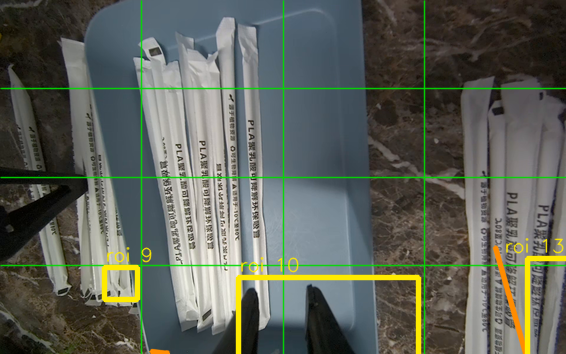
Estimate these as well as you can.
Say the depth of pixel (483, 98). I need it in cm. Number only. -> 13.3
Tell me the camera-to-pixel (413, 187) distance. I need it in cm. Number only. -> 14.9
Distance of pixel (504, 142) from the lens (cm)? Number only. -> 13.2
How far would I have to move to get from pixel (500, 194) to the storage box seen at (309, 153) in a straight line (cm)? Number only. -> 13.4
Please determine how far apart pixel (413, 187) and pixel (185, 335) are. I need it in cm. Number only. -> 23.7
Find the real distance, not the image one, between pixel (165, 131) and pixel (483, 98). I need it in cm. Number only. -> 24.0
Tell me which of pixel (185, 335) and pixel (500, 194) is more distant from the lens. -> pixel (185, 335)
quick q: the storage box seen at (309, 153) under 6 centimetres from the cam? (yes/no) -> No.
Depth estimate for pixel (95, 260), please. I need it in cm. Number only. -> 21.6
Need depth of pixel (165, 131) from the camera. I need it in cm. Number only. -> 17.4
